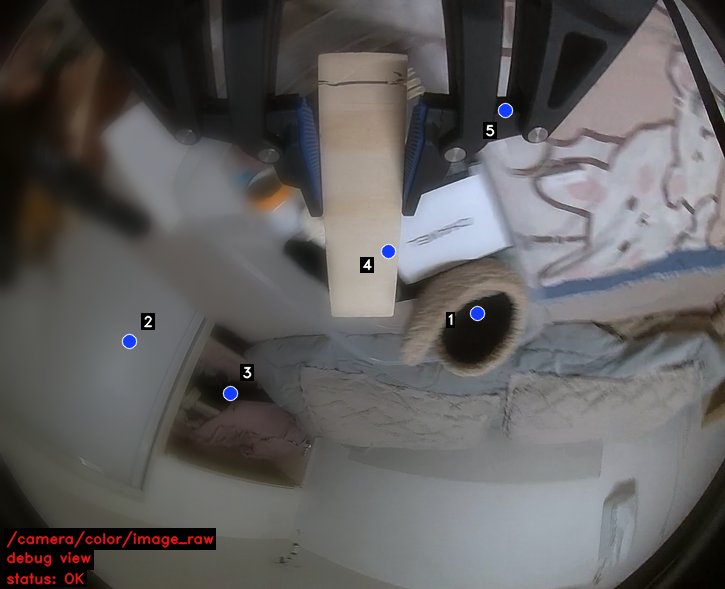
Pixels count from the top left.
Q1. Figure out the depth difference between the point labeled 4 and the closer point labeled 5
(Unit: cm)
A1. Approximately 6 cm.

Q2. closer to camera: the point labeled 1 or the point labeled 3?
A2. I'd say the point labeled 1.

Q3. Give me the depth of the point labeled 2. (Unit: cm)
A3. That's 70 cm.

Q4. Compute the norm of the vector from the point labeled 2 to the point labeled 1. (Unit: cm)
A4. I'd say 104 cm.

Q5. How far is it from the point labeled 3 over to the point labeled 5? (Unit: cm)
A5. I'd say 140 cm.

